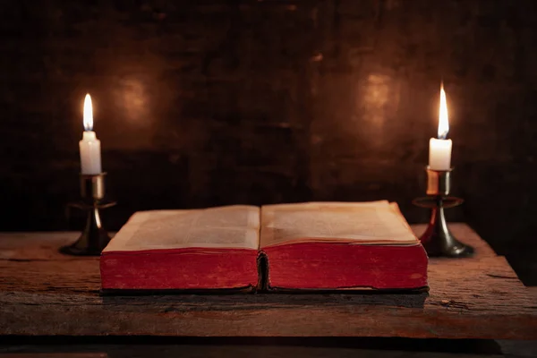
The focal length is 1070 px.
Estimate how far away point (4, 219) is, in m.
1.223
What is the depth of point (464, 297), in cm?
98.2
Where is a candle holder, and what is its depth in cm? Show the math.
Location: (438, 218)
Opposite edges: (432, 169), (447, 256)
Span in the image = √((447 − 432)² + (256 − 169)²) = 88 px
Real span ≈ 9.0 cm
Distance = focal length × real span ÷ span in the image = 1070 × 9.0 ÷ 88 = 109.4 cm
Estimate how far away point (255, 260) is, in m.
0.976
